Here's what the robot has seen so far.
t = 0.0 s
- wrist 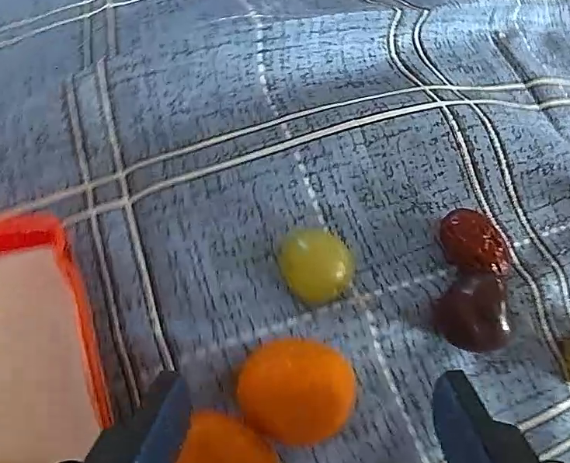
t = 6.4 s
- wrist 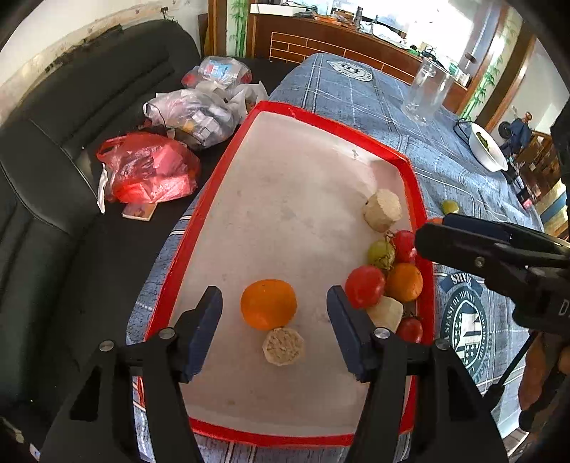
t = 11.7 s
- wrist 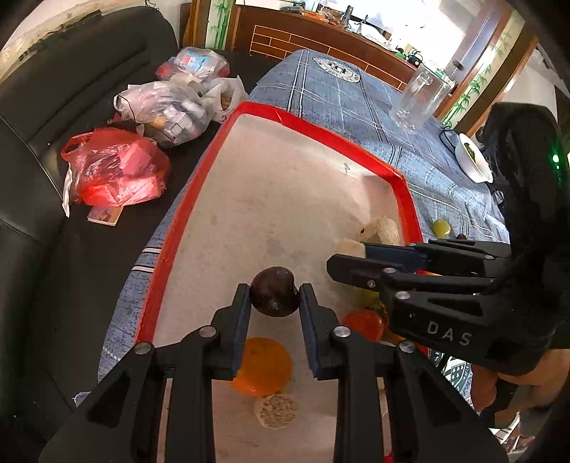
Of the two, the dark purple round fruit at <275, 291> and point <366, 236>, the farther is point <366, 236>.
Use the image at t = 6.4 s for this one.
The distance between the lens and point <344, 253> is 7.2 in.
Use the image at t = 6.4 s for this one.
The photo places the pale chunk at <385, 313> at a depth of 5.6 in.
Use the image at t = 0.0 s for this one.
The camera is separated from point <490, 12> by 9.1 in.
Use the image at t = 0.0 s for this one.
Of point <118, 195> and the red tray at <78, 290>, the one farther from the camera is point <118, 195>.
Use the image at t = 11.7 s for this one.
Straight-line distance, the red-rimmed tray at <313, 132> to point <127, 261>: 19.1 in.
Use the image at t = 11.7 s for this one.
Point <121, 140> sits 15.5 in from the camera.
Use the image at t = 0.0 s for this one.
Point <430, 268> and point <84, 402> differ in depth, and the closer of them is point <84, 402>.
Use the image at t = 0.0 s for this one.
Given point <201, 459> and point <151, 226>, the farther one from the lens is point <151, 226>.
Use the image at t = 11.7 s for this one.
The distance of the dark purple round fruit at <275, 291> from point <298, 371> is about 2.6 in.
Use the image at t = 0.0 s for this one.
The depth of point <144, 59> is 7.6 in.
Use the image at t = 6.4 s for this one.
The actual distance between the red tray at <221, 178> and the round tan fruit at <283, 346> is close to 5.3 in.
